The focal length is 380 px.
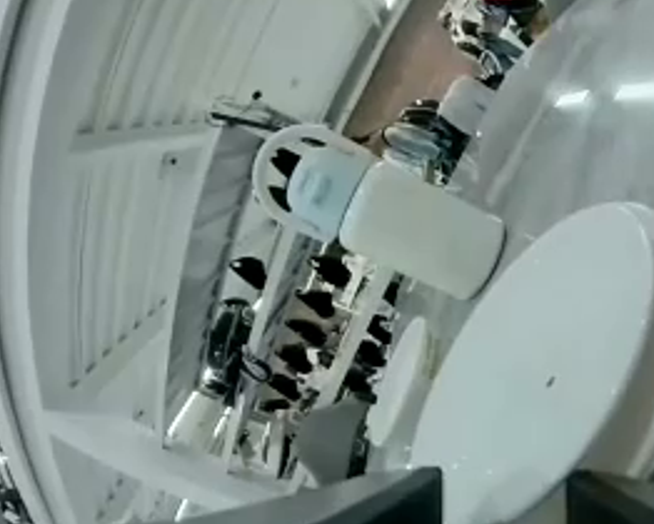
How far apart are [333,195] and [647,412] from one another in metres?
0.267

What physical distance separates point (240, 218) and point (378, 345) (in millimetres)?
1091

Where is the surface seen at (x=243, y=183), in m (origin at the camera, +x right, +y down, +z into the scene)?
(-0.431, -0.392, 2.054)

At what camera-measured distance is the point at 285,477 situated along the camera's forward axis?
2.173 metres

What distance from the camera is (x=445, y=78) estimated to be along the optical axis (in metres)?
4.255

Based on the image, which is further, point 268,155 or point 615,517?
point 268,155

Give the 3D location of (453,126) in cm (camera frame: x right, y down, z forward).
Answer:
(57.6, -68.8, 176.9)

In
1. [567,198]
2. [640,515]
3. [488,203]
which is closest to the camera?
[640,515]

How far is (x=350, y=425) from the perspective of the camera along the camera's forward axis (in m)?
1.689

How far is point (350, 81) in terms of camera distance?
4638 mm

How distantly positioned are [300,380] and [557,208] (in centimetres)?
254.9

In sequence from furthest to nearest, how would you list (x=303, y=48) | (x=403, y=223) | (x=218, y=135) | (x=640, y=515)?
(x=303, y=48) → (x=218, y=135) → (x=403, y=223) → (x=640, y=515)

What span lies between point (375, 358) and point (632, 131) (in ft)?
7.479

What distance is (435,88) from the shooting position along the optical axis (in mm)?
4318

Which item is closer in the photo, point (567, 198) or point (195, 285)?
point (567, 198)

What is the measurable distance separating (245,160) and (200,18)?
141.2cm

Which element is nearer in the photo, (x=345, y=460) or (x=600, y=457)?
(x=600, y=457)

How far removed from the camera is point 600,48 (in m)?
0.255

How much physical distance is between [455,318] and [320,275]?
6.317 feet

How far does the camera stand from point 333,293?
7.597ft

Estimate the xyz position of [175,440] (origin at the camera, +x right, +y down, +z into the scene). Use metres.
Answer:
(-0.984, 1.037, 2.337)

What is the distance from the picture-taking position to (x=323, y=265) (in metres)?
2.235

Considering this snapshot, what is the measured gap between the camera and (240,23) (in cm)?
296.4
